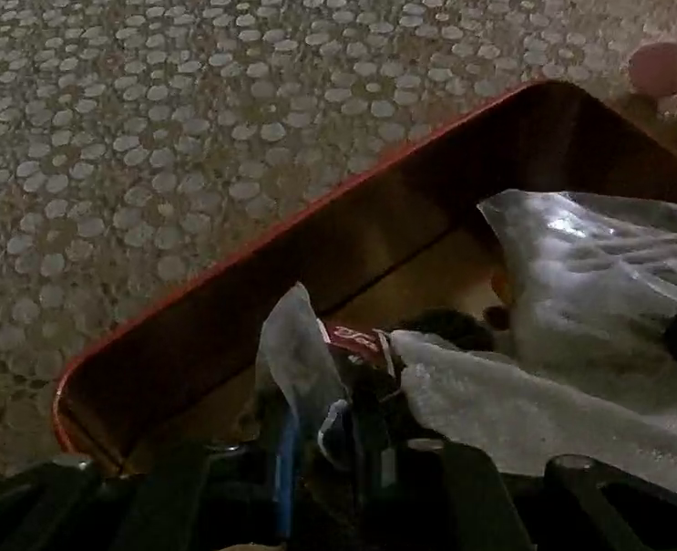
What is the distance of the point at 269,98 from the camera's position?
11.80 inches

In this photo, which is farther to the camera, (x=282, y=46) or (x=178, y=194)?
(x=282, y=46)

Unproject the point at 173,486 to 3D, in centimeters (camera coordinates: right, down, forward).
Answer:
(-2.3, 2.9, 9.0)

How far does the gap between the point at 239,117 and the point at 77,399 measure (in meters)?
0.17

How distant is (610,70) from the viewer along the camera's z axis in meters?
0.30

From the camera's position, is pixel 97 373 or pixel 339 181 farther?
pixel 339 181

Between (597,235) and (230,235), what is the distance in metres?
0.14

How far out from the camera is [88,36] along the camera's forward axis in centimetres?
34.4

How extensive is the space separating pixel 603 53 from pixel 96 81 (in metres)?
0.25

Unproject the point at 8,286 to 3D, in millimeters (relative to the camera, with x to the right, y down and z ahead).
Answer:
(-130, 5, 248)

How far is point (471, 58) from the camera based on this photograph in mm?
307

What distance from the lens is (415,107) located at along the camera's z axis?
0.29 meters

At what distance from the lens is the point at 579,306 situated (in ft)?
0.48

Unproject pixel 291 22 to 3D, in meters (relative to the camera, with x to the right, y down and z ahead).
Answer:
(-0.024, -0.129, 0.334)

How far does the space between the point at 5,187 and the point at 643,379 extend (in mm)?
266

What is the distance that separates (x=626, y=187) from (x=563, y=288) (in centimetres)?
7.4

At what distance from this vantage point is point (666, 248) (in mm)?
155

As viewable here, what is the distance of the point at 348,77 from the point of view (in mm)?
304

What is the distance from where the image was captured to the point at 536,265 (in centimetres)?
15.5

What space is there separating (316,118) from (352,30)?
0.07 metres

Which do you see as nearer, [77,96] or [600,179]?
[600,179]

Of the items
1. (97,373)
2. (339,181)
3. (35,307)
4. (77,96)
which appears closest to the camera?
(97,373)

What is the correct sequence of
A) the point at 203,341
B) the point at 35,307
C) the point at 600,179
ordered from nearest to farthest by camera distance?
the point at 203,341
the point at 600,179
the point at 35,307
